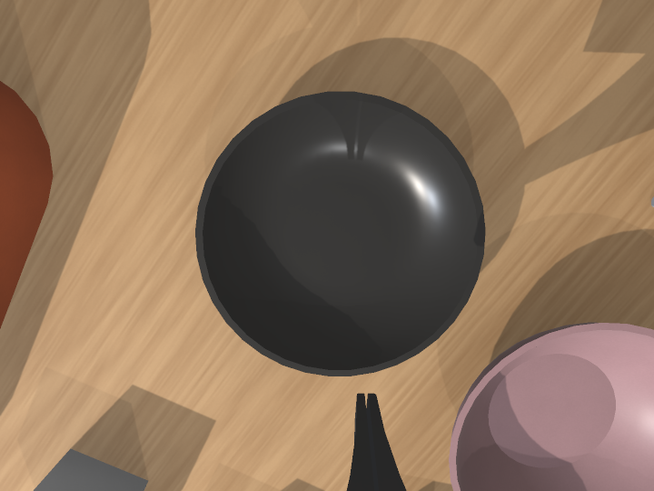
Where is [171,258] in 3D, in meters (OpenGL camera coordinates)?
(-0.073, -0.006, -0.199)

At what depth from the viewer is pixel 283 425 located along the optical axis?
216mm

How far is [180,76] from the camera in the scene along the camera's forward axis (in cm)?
18.3

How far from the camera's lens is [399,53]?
7.10 inches

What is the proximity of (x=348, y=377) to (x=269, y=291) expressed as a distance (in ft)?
0.198

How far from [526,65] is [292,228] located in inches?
4.84

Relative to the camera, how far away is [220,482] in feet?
0.731

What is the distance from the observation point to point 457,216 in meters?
0.178

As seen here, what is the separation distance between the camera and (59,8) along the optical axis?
177 millimetres

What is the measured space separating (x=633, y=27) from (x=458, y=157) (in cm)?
9.8

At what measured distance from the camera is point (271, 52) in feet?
0.592

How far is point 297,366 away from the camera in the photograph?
0.183 m

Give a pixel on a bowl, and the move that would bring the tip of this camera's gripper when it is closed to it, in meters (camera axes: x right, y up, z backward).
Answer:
(340, 234), offset (-0.006, 0.054, -0.060)

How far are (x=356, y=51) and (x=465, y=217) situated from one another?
8.4 centimetres

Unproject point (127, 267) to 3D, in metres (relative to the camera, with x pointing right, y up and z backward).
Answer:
(-0.094, -0.010, -0.200)
